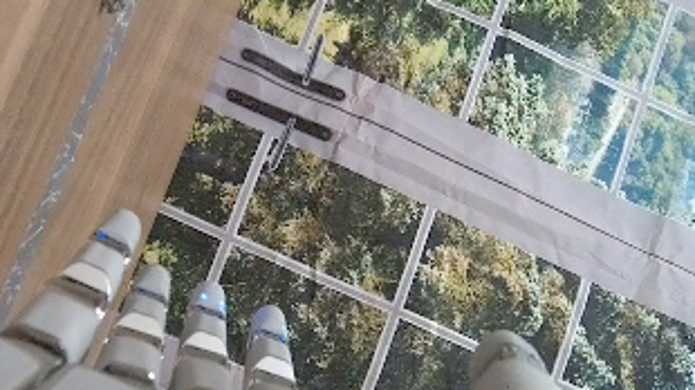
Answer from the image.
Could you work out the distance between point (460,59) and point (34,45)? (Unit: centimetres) 50.0
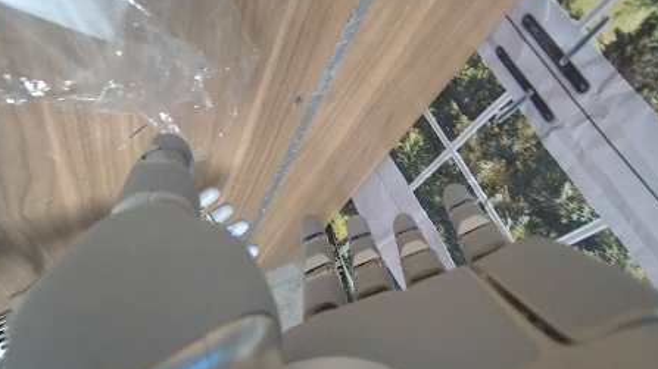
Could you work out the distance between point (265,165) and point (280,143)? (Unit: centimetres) 4.5
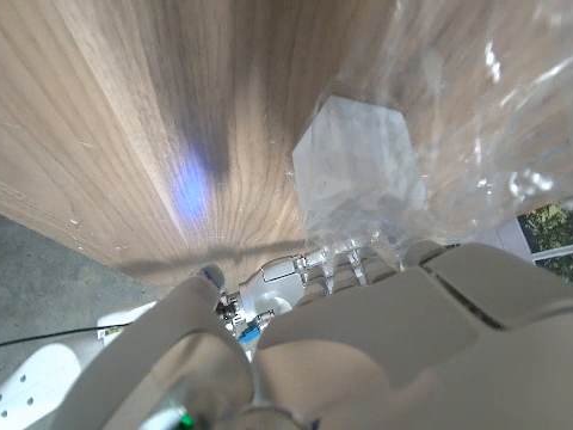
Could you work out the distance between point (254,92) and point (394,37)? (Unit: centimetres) 6.6
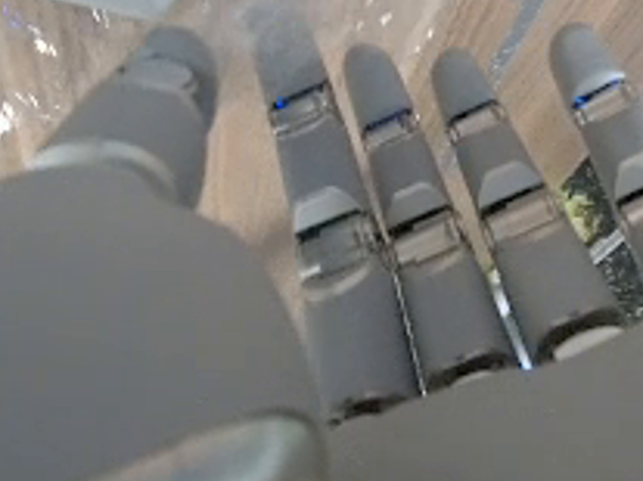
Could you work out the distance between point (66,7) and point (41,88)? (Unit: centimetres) 3.2
